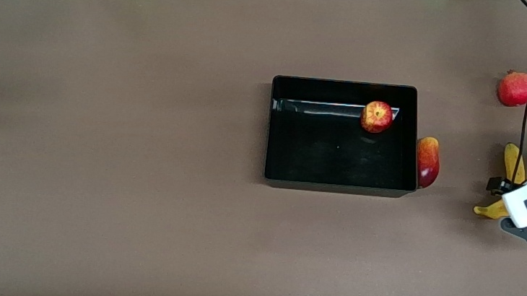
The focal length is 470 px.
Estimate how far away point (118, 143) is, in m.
1.111
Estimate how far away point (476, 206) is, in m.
1.052
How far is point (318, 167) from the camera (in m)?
1.091
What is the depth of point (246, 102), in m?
1.147
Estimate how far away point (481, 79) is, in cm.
116.4
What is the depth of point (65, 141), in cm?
111.3
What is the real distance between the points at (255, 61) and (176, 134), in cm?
27.1
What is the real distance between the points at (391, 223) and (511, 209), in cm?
28.9
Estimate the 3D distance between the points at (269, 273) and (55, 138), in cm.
59.7
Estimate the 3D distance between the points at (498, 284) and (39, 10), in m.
1.295
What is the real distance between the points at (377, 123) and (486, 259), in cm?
37.8
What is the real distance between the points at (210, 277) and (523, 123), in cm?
81.7
